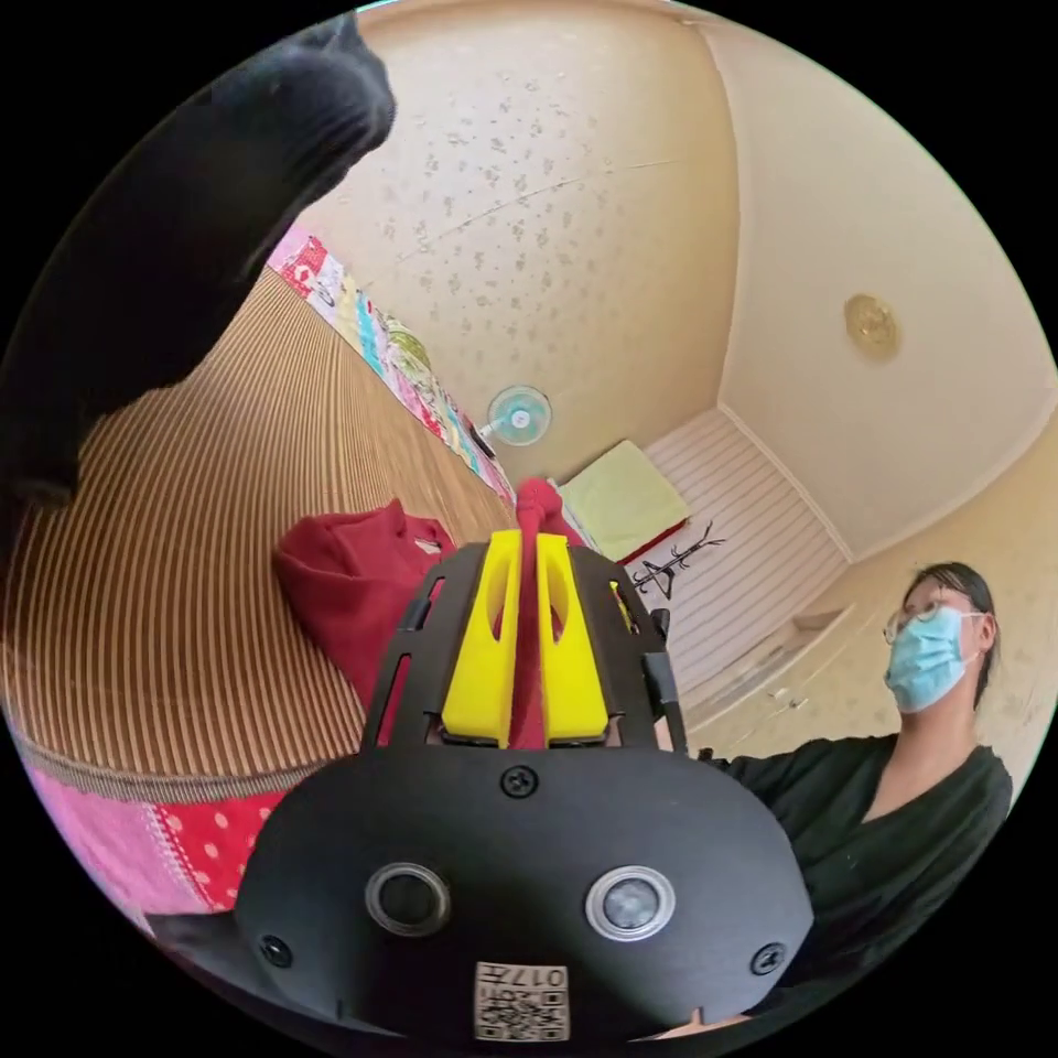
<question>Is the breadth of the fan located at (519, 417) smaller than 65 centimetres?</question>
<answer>yep</answer>
